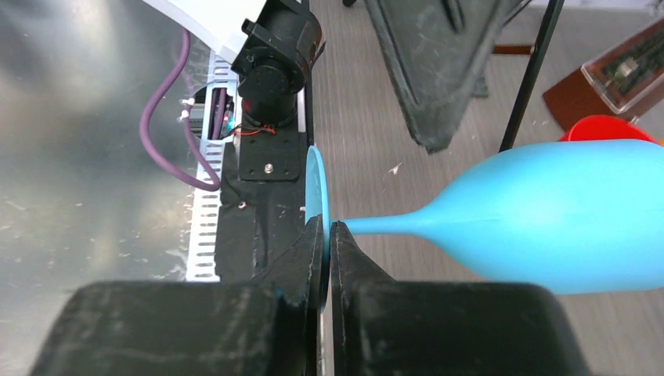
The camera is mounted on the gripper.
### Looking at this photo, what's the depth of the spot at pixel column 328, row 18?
I'd estimate 521 millimetres.

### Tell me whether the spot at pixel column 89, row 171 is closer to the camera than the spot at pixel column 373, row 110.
yes

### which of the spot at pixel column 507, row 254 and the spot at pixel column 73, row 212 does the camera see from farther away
The spot at pixel column 73, row 212 is farther.

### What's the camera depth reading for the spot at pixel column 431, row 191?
Somewhere near 419 millimetres.

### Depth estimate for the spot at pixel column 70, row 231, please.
Roughly 350 millimetres.

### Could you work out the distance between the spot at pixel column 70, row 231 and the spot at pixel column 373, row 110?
Approximately 379 millimetres.

